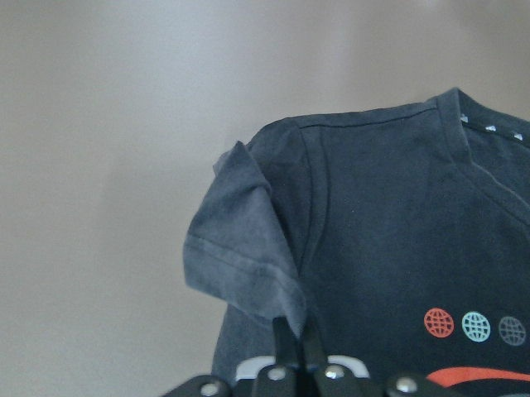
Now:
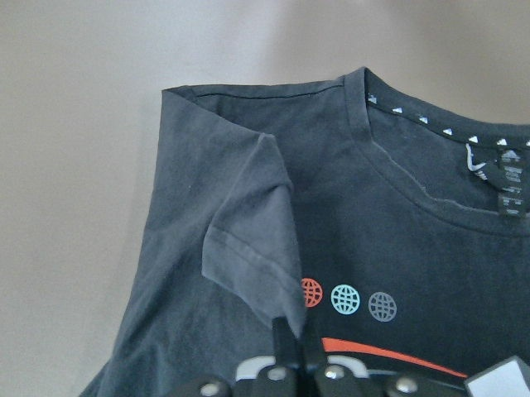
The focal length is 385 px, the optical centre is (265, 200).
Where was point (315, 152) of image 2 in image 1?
[419, 178]
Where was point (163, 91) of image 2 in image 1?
[262, 126]
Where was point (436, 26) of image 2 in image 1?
[509, 34]
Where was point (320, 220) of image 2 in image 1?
[437, 248]
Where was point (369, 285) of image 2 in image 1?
[496, 311]
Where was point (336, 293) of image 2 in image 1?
[467, 321]
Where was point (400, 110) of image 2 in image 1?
[493, 128]
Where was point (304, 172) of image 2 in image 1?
[411, 199]
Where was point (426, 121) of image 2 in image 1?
[520, 138]
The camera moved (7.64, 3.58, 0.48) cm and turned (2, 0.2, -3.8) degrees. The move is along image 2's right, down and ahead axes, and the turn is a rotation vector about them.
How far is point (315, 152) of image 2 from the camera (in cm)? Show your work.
In image 1: (419, 178)
Lens distortion: small
Without the rotation = (419, 178) rotated by (-2, -0.2, 3.8) degrees = (418, 202)
Shift in x = 418 - 315 = 103 px
Pixels from centre = 418 - 265 = 153 px
Depth = (focal length * move right - pixels from centre * move ahead) / shift = (385 * 7.64 - 153 * 0.48) / 103 = (2941.4 - 73.44) / 103 = 2867.96 / 103 = 27.8 cm
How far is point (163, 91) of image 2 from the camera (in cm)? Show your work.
In image 1: (262, 126)
Lens distortion: small
Without the rotation = (262, 126) rotated by (-2, -0.2, 3.8) degrees = (265, 140)
Shift in x = 265 - 163 = 102 px
Pixels from centre = 265 - 265 = 0 px
Depth = (focal length * move right - pixels from centre * move ahead) / shift = (385 * 7.64 - 0 * 0.48) / 102 = (2941.4 - 0) / 102 = 2941.4 / 102 = 28.8 cm
